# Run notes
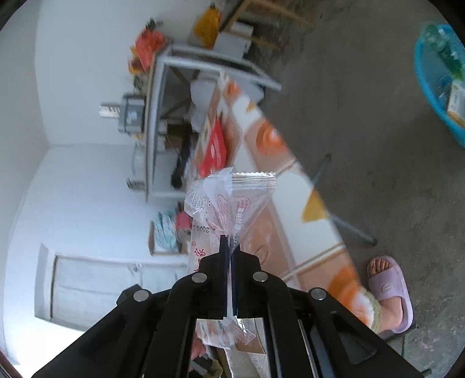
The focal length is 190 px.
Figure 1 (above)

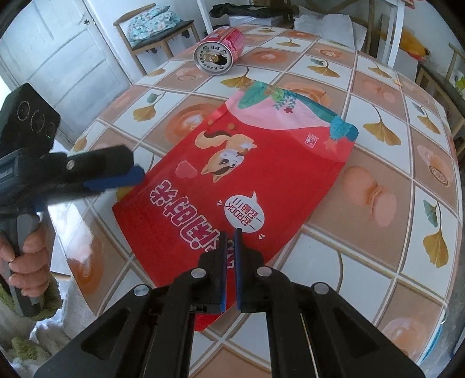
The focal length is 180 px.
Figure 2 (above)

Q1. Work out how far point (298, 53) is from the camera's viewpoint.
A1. Approximately 0.26 m

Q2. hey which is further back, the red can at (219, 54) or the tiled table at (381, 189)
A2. The red can

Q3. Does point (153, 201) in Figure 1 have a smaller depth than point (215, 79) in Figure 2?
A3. No

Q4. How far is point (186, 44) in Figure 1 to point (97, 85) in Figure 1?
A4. Approximately 1.22 m

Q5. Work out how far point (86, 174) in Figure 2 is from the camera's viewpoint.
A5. Approximately 0.09 m

